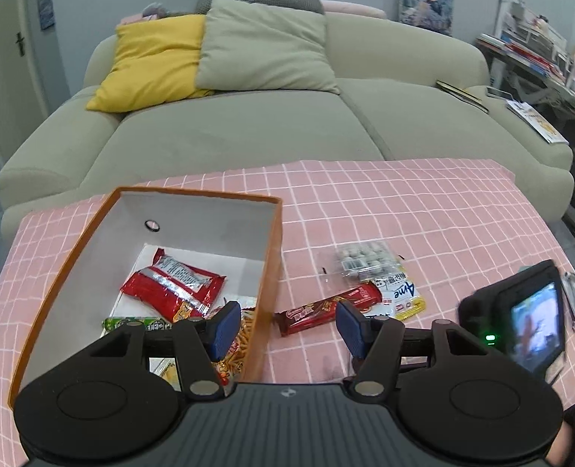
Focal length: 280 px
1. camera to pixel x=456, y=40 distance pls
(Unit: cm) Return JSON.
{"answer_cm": 99.0}
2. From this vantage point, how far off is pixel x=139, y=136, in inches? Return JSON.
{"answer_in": 24.6}
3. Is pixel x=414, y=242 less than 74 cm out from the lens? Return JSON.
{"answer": true}
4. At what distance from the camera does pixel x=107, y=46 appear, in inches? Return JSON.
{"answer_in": 30.0}
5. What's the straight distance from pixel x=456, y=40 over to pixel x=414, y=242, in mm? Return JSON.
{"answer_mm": 1344}
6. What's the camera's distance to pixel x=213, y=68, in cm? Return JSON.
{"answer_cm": 69.6}
